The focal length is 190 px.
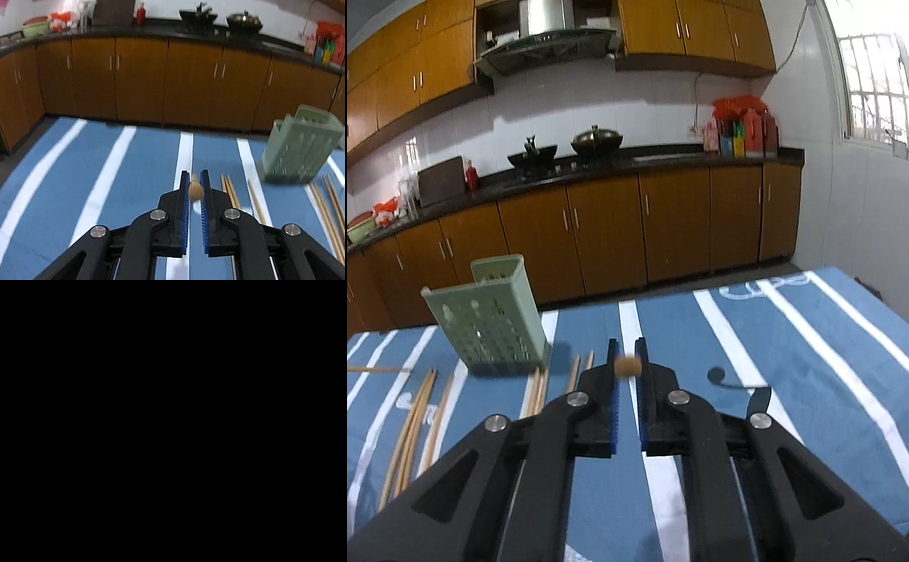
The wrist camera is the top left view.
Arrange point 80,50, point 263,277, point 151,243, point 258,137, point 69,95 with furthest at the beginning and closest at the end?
point 258,137 → point 69,95 → point 80,50 → point 151,243 → point 263,277

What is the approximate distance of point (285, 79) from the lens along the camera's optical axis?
1294 mm

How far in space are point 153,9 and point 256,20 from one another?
94.2cm

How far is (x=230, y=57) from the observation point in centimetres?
123.8

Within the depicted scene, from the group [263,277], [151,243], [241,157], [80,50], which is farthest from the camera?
[80,50]

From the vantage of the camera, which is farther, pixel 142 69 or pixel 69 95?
pixel 69 95

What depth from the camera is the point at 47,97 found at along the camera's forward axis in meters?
1.46

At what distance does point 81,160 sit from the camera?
34.8 cm

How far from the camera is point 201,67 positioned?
129.3cm

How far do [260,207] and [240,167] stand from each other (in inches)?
4.03

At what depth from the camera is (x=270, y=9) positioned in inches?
55.65

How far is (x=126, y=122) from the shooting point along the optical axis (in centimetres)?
160.2

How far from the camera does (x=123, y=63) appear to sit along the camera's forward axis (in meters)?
1.29

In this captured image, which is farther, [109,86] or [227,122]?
[227,122]

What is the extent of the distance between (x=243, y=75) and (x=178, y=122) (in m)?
0.63

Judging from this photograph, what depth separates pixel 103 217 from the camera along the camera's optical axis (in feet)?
0.84

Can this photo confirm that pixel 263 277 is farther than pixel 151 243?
No

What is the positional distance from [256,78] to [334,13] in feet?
5.05

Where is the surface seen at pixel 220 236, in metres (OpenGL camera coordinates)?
(0.017, -0.037, -0.066)

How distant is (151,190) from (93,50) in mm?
1297

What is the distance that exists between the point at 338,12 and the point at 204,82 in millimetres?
1960

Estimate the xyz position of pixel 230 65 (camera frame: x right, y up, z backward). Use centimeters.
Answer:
(40.6, 53.4, -126.9)

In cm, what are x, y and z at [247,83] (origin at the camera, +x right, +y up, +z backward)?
(55.9, 42.8, -134.1)
